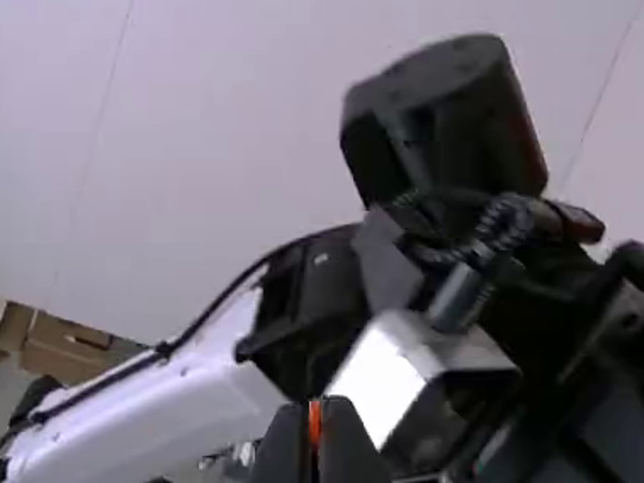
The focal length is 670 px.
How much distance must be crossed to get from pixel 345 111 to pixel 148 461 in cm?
21.4

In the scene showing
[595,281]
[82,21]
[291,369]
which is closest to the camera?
[595,281]

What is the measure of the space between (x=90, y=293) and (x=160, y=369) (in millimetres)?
618

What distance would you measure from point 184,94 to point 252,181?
141 millimetres

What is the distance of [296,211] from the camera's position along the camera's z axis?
0.886 metres

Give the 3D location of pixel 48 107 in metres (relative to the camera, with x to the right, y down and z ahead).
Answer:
(-0.348, -0.170, 0.831)

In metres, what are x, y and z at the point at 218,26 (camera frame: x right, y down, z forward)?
(-0.129, -0.267, 0.810)

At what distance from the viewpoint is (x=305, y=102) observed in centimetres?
84.3

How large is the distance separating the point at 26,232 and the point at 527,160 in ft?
2.592

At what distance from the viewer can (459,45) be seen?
25.2 cm

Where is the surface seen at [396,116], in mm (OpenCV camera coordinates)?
(26, -44, 233)

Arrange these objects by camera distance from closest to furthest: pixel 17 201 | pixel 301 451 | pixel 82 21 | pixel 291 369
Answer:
1. pixel 301 451
2. pixel 291 369
3. pixel 82 21
4. pixel 17 201

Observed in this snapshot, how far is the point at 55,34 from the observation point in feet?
2.639

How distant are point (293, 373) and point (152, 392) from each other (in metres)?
0.078

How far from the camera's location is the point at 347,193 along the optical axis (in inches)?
34.44

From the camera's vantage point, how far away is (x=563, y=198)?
86.7cm

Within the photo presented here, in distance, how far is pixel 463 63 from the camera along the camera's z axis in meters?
0.236

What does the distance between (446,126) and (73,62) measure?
710 millimetres

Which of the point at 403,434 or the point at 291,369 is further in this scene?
the point at 291,369

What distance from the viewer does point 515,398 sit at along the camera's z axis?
204 mm

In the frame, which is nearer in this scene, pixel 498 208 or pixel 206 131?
pixel 498 208

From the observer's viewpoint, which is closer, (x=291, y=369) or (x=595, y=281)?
(x=595, y=281)

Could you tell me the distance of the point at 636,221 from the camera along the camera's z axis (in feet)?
2.279
